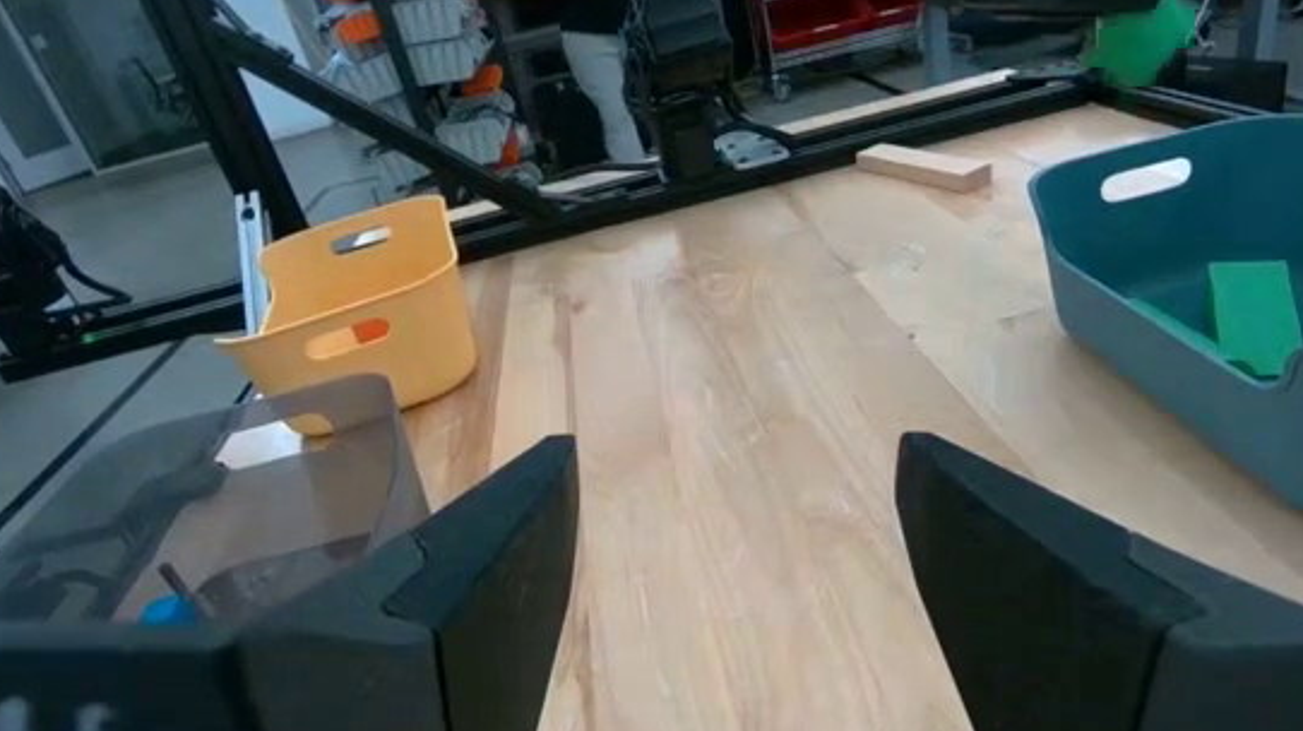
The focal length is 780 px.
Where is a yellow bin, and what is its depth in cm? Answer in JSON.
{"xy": [371, 304], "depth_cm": 42.8}
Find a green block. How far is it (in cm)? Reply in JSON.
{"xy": [1251, 282], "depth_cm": 35.1}
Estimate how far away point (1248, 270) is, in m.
0.355
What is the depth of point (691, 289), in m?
0.535
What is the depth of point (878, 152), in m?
0.659
